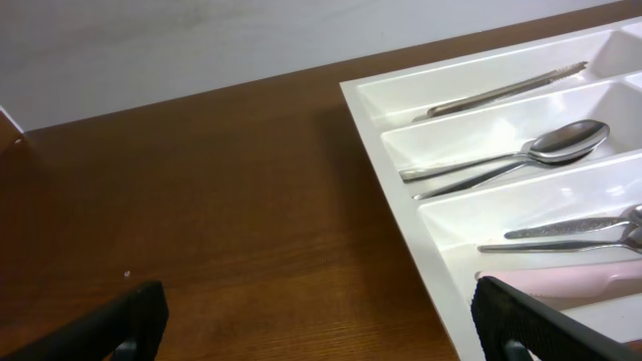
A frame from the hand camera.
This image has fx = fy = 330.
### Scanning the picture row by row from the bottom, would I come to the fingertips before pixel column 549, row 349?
Nope.

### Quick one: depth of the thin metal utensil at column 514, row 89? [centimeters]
Estimated at 40.5 cm.

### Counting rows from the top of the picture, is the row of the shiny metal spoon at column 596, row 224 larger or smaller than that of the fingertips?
The row number is smaller for the shiny metal spoon at column 596, row 224.

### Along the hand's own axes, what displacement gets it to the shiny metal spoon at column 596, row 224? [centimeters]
Shift 21.9 cm to the right, 7.1 cm down and 14.5 cm forward.

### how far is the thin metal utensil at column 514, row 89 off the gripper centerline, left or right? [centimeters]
From here, 24.1 cm to the right.

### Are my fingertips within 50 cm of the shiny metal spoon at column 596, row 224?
yep

